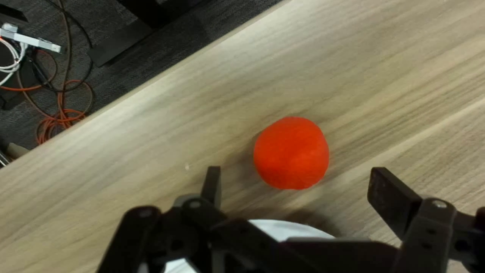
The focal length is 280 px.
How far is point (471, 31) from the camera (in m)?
0.19
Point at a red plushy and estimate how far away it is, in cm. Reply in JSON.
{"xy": [291, 153], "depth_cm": 14.4}
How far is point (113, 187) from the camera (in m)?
0.18
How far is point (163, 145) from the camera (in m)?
0.18
